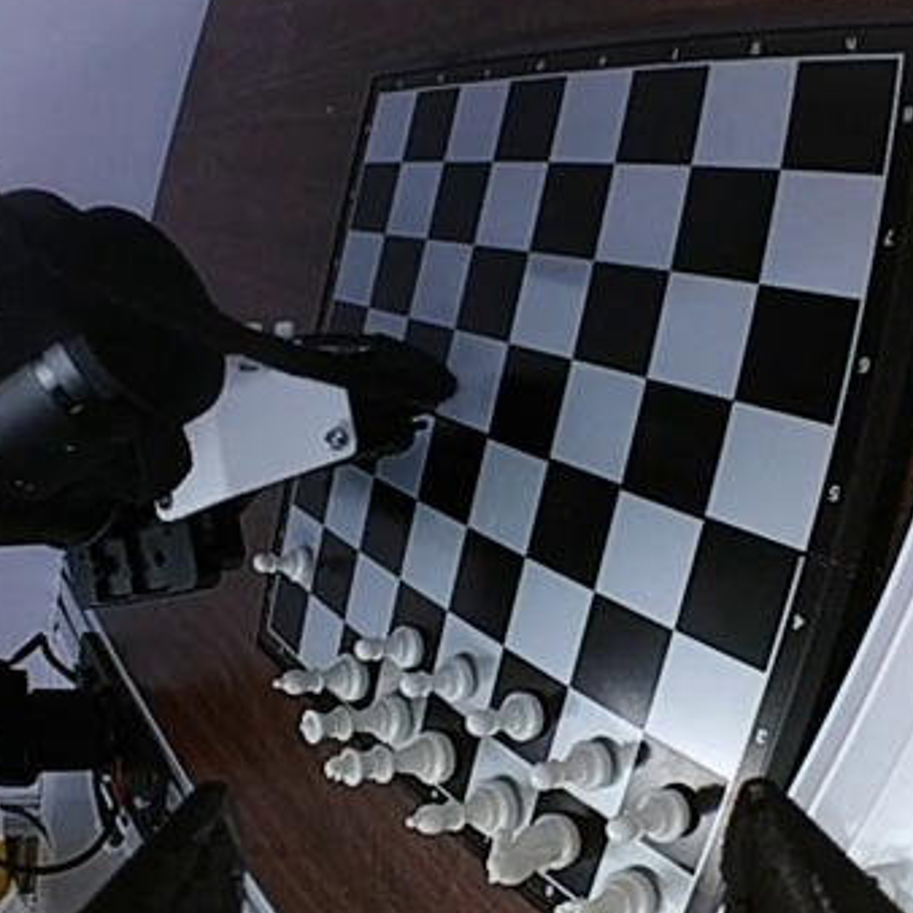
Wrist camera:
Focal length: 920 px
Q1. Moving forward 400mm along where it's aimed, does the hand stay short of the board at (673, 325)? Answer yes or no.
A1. no

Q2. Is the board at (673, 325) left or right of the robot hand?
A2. right

